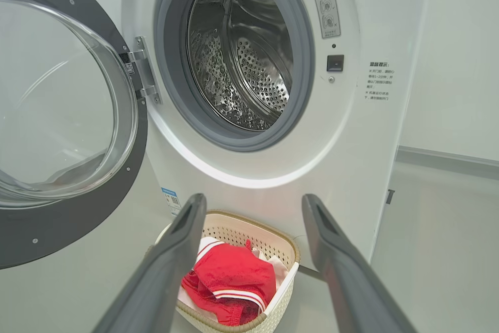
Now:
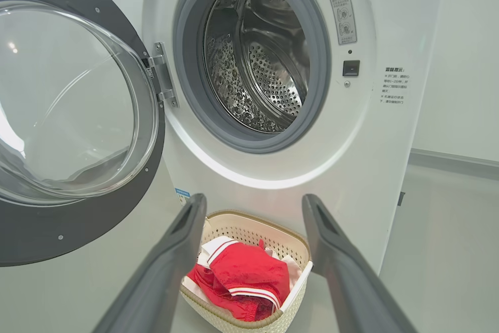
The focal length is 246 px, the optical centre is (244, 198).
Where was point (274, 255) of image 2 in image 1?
[261, 255]
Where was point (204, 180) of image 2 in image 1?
[190, 179]
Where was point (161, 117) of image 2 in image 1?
[141, 115]
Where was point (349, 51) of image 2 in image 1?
[333, 45]
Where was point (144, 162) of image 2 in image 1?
[123, 161]
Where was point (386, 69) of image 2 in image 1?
[371, 64]
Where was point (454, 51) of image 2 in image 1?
[443, 48]
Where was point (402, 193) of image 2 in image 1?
[392, 191]
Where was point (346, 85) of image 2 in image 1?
[331, 80]
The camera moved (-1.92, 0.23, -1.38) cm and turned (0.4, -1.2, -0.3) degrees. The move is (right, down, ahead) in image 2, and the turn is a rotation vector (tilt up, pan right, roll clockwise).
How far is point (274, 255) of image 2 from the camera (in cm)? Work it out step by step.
In image 1: (261, 255)
Lens distortion: small
Without the rotation = (261, 255) rotated by (-0.4, 1.2, 0.3) degrees = (266, 257)
Shift in x = 266 - 274 = -8 px, too small to triangulate
Depth ≈ 57.4 cm
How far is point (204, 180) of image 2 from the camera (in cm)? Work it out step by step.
In image 1: (190, 179)
Lens distortion: small
Without the rotation = (190, 179) rotated by (-0.4, 1.2, 0.3) degrees = (195, 181)
Shift in x = 195 - 204 = -9 px, too small to triangulate
Depth ≈ 63.1 cm
